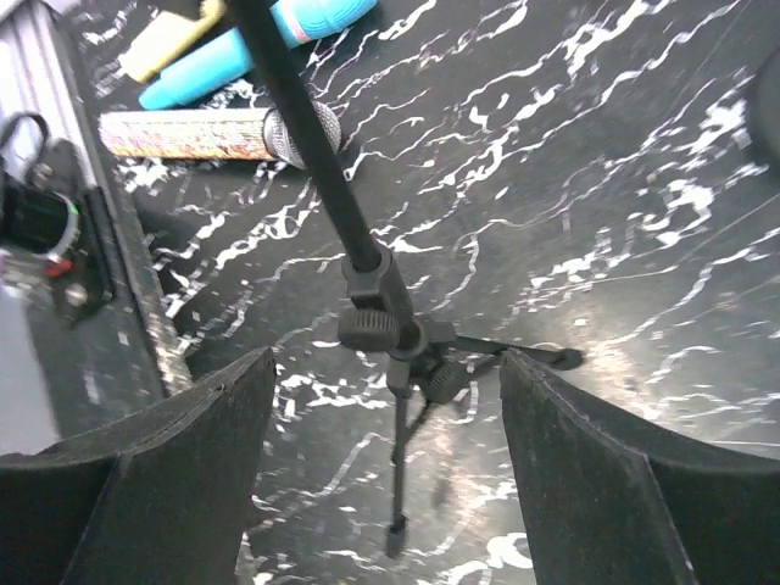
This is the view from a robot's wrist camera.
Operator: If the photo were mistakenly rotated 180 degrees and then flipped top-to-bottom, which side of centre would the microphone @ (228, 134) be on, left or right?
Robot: right
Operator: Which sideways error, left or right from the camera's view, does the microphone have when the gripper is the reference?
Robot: left
